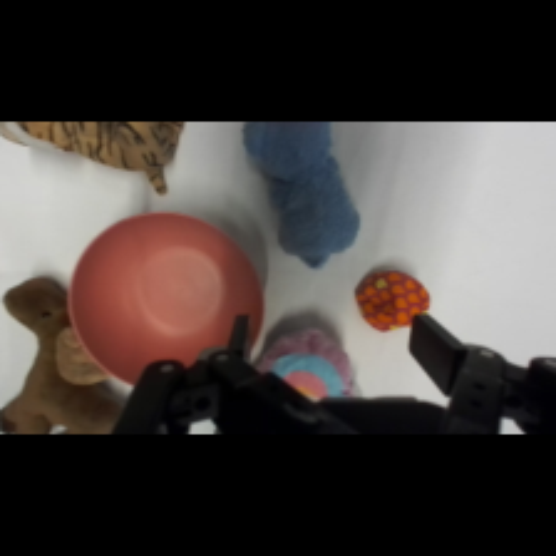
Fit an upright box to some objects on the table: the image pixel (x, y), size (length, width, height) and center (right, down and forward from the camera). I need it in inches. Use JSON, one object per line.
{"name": "blue plush toy", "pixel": [318, 219], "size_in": [5.1, 2.9, 2.8], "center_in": [1.0, -3.2, 11.1]}
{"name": "orange patterned ball", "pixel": [388, 301], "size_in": [2.4, 2.0, 2.5], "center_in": [4.4, 0.7, 12.5]}

